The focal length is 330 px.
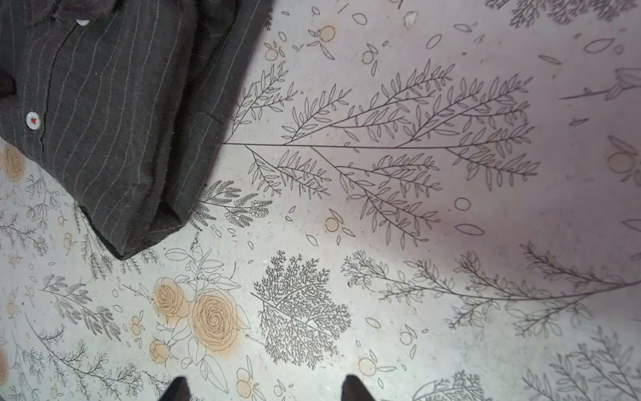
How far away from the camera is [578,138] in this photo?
154 millimetres

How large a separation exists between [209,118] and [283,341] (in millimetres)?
135

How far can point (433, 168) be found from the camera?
6.64 inches

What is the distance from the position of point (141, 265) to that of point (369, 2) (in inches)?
8.51

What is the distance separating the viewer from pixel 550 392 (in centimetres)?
15.5

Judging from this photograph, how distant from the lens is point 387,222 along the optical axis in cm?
17.5

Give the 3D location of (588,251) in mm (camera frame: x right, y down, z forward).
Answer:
(106, 20, 152)

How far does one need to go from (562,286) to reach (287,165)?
0.443 ft

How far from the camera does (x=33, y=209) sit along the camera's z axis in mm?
266

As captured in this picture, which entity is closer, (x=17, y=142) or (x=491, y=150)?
(x=491, y=150)

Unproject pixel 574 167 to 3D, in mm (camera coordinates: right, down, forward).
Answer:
(101, -12, 154)

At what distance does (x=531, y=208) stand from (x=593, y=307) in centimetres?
4.2

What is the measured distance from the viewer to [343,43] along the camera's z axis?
0.594ft

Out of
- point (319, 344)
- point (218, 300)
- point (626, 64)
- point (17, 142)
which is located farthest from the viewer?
point (17, 142)

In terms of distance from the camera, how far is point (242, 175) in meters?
0.20

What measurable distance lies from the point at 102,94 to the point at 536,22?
24.4 cm

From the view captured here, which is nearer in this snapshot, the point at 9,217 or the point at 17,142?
the point at 17,142

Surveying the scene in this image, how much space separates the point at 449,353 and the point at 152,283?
19.2 cm

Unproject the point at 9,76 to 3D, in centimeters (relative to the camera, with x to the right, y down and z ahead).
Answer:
(-24.4, -9.1, 22.1)

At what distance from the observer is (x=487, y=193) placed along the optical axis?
162mm

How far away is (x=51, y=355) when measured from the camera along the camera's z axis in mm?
259

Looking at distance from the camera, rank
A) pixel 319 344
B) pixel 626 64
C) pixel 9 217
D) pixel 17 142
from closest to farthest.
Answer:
pixel 626 64 < pixel 319 344 < pixel 17 142 < pixel 9 217
